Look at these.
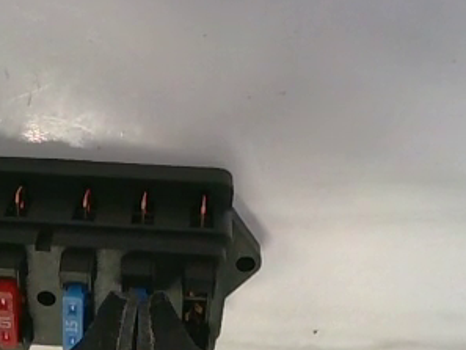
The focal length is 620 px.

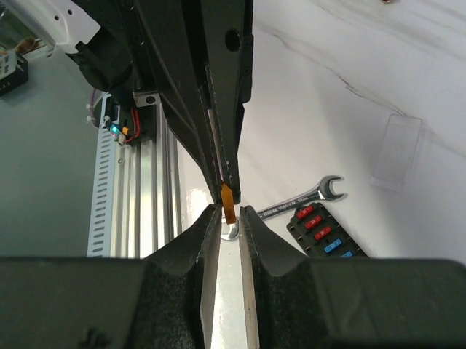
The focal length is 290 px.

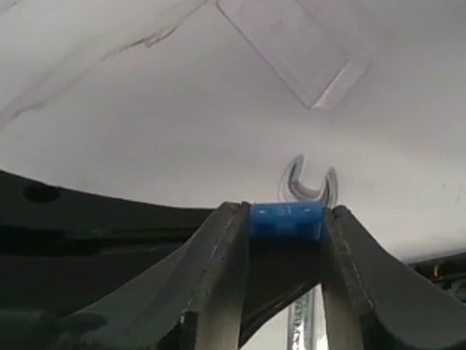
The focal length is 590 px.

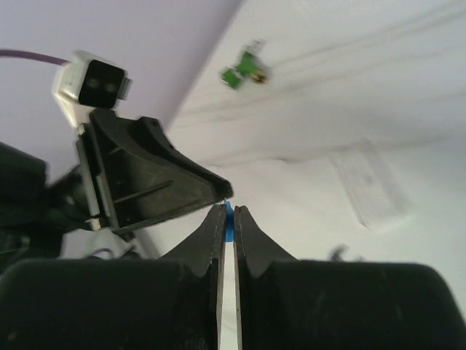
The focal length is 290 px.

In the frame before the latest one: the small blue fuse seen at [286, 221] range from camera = 14.4 centimeters
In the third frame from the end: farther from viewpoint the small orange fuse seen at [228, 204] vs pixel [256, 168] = pixel [256, 168]
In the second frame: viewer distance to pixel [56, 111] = 60.0 centimeters
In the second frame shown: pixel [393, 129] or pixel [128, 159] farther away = pixel [128, 159]
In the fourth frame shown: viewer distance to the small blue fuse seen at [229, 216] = 12.6 centimeters
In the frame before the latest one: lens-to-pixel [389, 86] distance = 28.7 centimeters
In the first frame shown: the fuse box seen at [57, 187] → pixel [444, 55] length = 10.1 centimeters
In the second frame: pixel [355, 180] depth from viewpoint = 35.8 centimeters
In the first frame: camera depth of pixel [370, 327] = 20.1 centimeters
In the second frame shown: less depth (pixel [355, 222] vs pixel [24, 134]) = pixel [355, 222]
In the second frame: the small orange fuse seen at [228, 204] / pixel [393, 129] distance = 31.6 centimeters
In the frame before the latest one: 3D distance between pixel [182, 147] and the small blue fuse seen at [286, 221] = 25.0 centimeters
